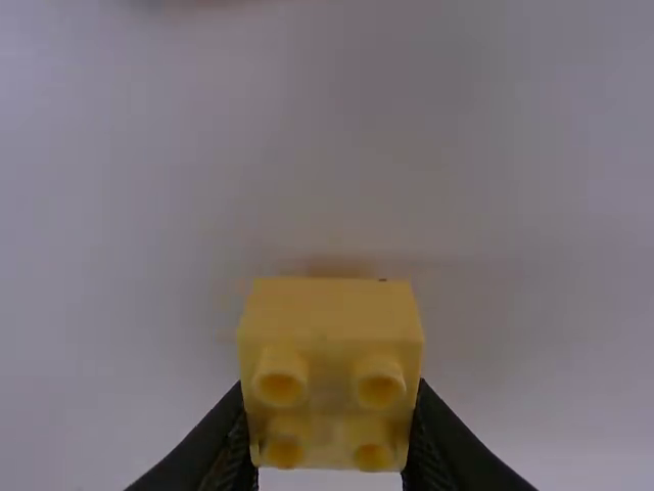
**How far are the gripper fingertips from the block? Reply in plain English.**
The gap from the gripper tips to the block is around 3.2 cm.

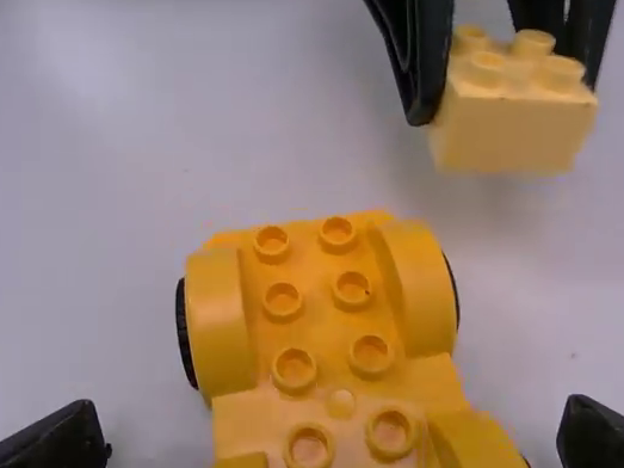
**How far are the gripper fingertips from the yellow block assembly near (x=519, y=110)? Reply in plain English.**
The gap from the gripper tips to the yellow block assembly near (x=519, y=110) is around 7.7 cm.

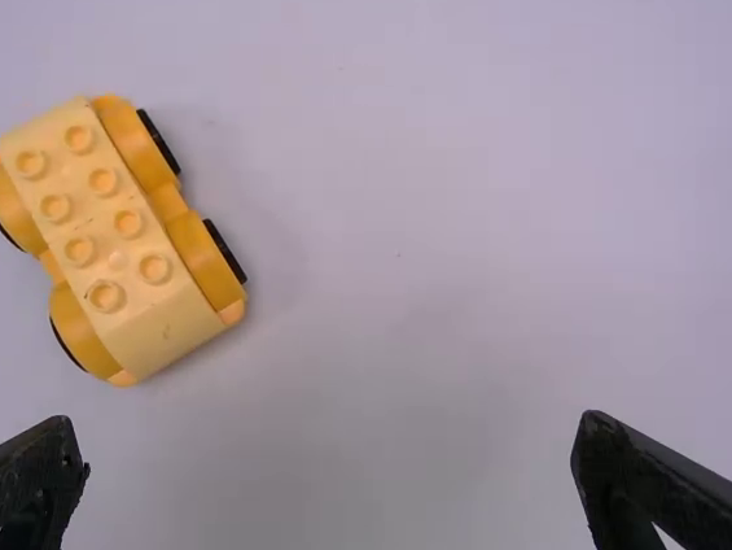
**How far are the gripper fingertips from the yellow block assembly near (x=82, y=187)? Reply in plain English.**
The gap from the gripper tips to the yellow block assembly is around 10.9 cm.

